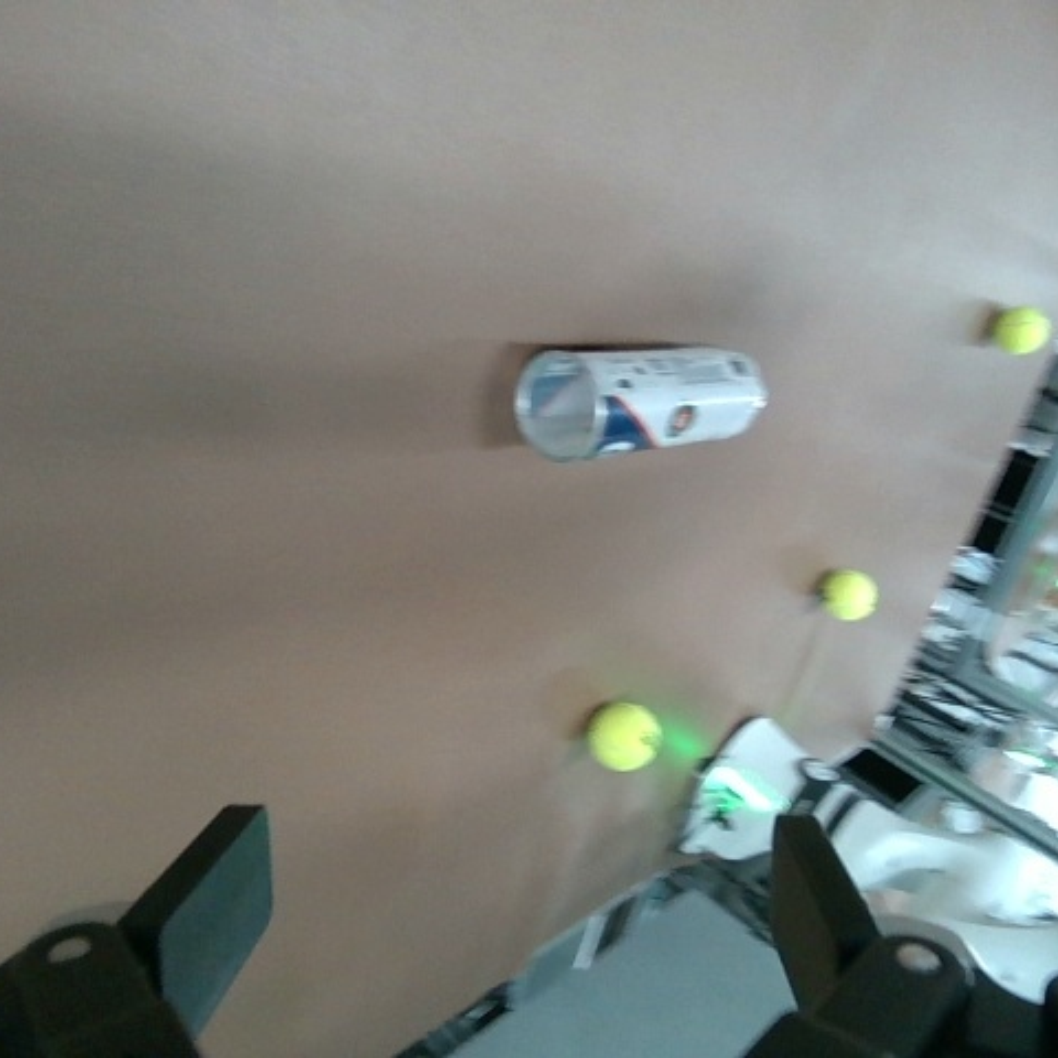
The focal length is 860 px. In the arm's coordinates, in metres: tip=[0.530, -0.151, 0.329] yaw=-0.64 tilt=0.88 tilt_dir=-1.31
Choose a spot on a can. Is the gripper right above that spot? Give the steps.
Can: pixel (640, 402)
Where the gripper would land: (17, 381)
Gap right in the image ~ 0.336 m
Gap up in the image ~ -0.104 m
Image right, in the arm's axes = (cos(yaw), sin(yaw)) = (cos(-0.64), sin(-0.64)) = (0.802, -0.597)
Image up, in the arm's axes = (-sin(yaw), cos(yaw)) = (0.597, 0.802)
Move = gap right * image right + gap up * image up = 0.336 * (0.802, -0.597) + (-0.104) * (0.597, 0.802) = (0.207, -0.284) m
Target = tip + move = (0.530, -0.151) + (0.207, -0.284) = (0.737, -0.435) m
Distance to move = sqrt(0.207**2 + (-0.284)**2) = 0.351 m
Lined up (within 0.02 m)? 0.351 >= 0.02, so no
